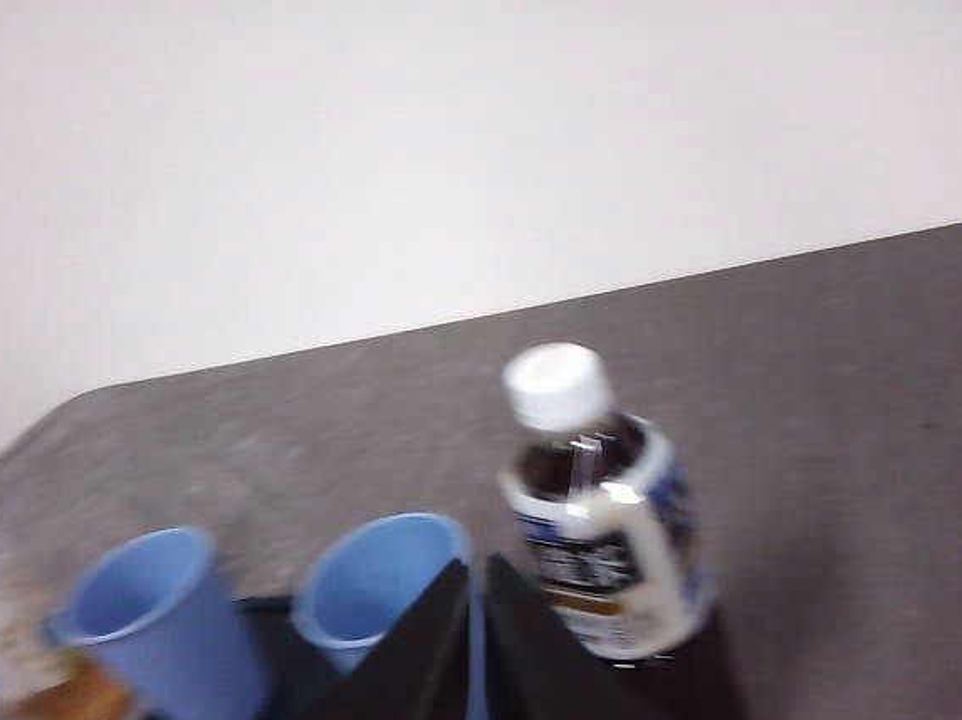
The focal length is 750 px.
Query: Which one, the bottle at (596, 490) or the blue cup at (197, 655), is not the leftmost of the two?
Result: the bottle
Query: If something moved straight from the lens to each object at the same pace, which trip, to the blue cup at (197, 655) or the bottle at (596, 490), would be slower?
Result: the blue cup
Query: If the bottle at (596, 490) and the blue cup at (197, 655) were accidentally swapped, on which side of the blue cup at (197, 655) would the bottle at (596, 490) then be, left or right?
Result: left
